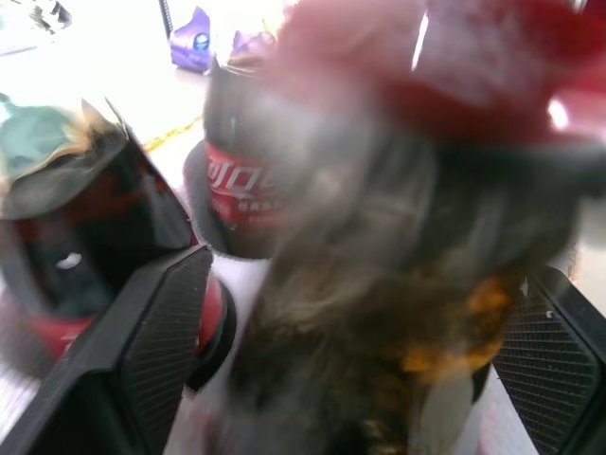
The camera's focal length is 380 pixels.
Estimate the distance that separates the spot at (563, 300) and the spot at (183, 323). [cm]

8

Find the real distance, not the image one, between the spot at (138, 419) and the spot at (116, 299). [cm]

2

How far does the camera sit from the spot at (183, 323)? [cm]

8

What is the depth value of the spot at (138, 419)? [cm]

6

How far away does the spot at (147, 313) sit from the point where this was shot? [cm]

6

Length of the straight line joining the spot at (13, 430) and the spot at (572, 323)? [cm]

9

